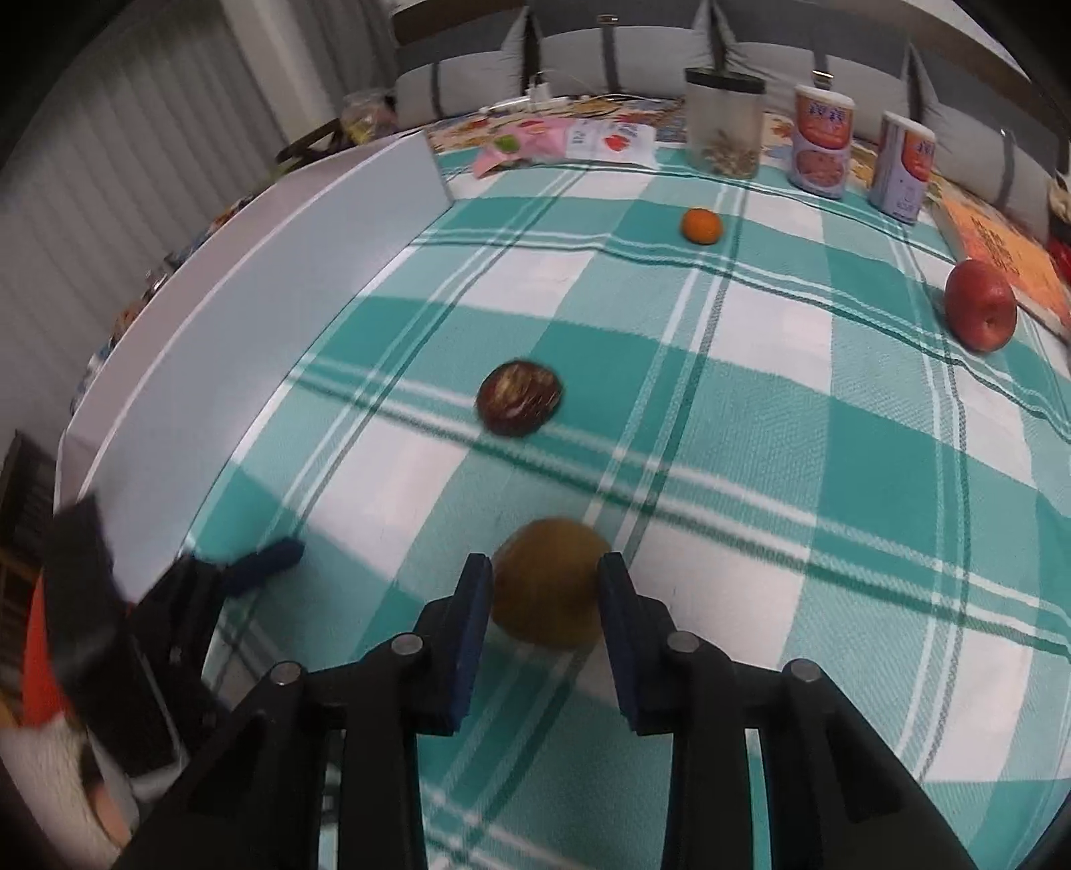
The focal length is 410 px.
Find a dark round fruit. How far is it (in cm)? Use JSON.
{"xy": [519, 397], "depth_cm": 19.4}
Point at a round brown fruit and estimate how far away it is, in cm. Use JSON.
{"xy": [548, 566], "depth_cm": 12.2}
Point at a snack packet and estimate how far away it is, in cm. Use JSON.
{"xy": [541, 140], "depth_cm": 36.5}
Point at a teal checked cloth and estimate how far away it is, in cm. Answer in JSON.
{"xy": [797, 463], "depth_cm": 16.8}
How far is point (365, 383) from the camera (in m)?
0.257
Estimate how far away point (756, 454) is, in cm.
17.5
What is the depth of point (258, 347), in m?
0.255
